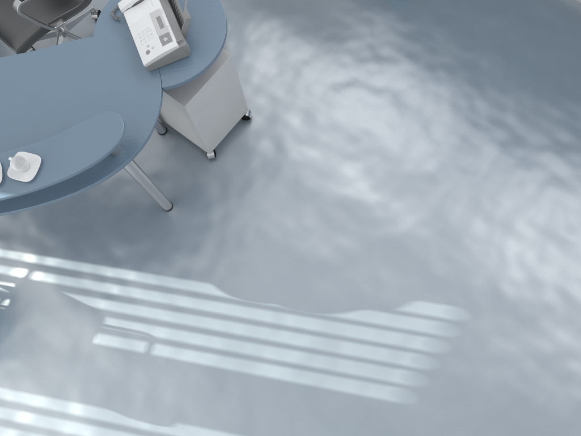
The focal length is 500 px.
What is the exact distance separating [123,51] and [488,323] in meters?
2.21

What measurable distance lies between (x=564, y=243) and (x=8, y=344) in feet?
9.86

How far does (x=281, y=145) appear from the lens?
2.94 m

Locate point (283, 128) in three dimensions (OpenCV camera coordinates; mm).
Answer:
(-38, -531, 2969)

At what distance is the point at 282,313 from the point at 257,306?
0.45ft

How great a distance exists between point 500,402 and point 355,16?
2.37 metres

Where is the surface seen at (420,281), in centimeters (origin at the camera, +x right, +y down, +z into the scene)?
(68, 34, 265)

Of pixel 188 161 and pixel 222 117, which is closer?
pixel 222 117

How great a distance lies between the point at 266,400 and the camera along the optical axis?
2519 millimetres

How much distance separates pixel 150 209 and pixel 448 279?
5.52ft

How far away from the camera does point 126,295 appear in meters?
2.73

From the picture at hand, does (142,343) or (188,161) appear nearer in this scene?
(142,343)

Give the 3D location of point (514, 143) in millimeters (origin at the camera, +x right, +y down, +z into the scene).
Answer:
(1269, -419, 2845)

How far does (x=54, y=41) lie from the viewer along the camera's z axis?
326 cm

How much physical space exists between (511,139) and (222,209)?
66.3 inches

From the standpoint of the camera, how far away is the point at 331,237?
9.03 ft

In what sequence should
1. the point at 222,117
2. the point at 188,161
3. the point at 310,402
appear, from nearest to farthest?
the point at 310,402 < the point at 222,117 < the point at 188,161

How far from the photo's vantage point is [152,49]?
220 centimetres

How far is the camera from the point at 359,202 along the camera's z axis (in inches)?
110

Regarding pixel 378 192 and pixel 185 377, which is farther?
pixel 378 192

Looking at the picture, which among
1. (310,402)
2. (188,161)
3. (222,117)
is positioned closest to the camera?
(310,402)

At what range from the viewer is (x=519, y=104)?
9.57ft

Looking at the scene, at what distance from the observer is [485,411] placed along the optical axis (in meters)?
2.44
